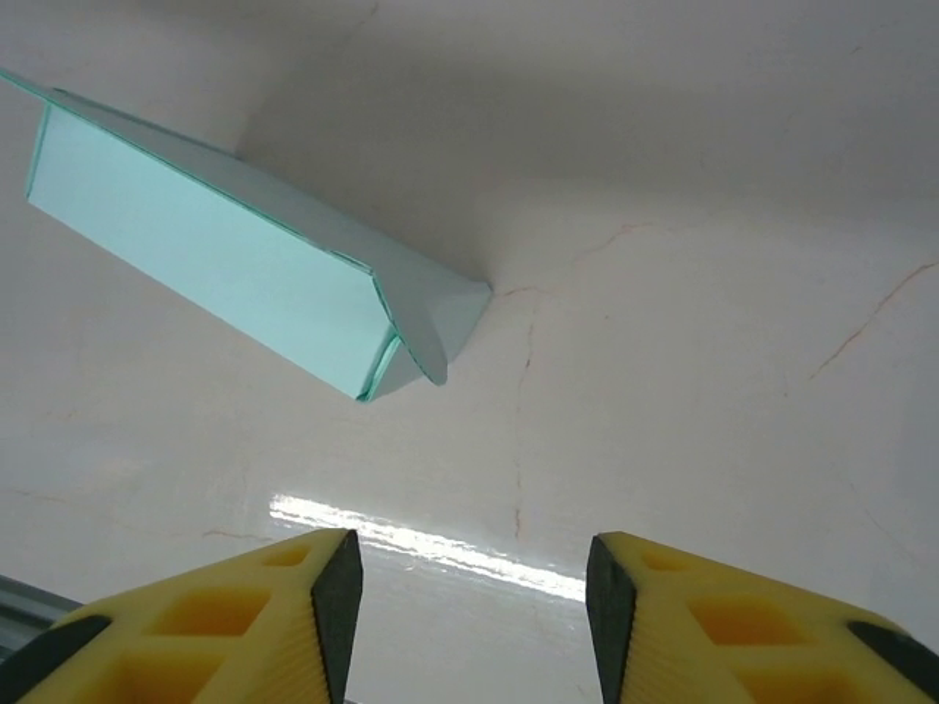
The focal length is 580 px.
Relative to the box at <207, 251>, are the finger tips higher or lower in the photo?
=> lower
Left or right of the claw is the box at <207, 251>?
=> left
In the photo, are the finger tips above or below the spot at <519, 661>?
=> above
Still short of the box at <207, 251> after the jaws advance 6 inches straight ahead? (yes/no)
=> no
